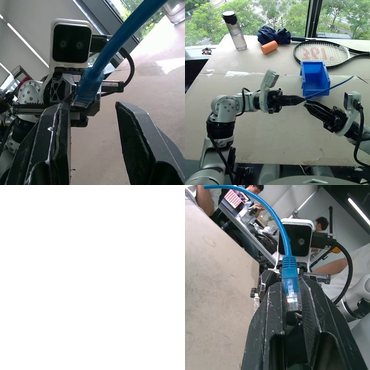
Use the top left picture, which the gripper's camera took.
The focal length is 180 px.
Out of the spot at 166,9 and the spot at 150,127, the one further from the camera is the spot at 166,9.
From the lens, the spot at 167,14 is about 59 cm away.
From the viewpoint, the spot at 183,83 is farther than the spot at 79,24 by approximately 16 cm.
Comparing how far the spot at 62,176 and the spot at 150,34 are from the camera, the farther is the spot at 150,34.
